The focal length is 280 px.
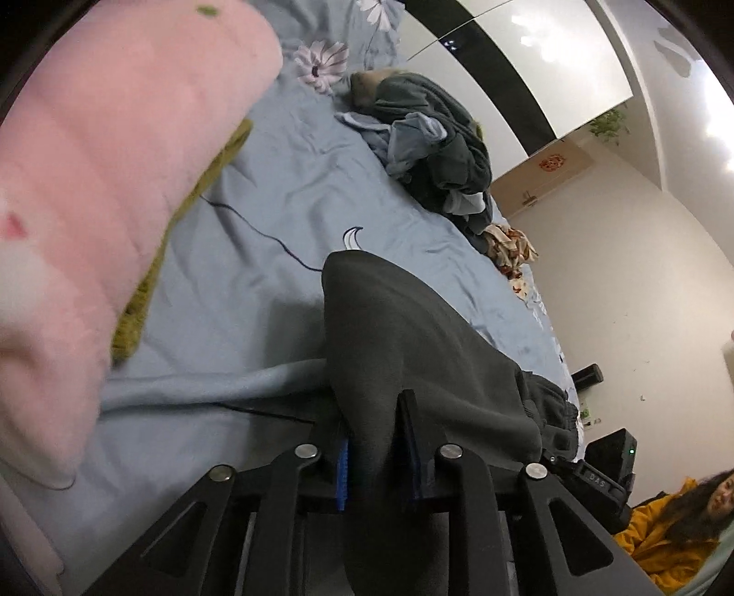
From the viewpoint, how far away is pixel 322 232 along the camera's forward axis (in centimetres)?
23.1

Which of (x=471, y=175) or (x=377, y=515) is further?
(x=471, y=175)

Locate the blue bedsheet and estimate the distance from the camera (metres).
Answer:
(285, 193), 0.213 metres

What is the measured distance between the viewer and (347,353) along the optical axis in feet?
0.375

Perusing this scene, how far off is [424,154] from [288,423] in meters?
0.445

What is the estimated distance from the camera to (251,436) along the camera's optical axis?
11.2 cm

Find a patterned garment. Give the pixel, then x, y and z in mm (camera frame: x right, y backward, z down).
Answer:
(509, 243), at (332, -602, -177)

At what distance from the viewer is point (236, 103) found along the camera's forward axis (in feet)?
0.228

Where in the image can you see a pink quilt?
(91,197)

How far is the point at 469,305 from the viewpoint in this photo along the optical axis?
15.65 inches

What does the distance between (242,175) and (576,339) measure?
227.0 cm

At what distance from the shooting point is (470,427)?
13.9cm

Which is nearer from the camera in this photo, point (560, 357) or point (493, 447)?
point (493, 447)

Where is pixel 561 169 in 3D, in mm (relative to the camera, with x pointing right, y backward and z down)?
(2115, -2275, -1638)

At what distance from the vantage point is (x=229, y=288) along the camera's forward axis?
0.140m

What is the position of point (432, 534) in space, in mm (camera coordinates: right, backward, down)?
(22, -76, 77)

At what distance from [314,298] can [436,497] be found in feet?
0.488

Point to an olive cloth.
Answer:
(152, 274)

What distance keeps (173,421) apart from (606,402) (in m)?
2.146

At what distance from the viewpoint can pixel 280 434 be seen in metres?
0.124

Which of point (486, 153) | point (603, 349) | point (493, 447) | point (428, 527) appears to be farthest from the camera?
point (603, 349)
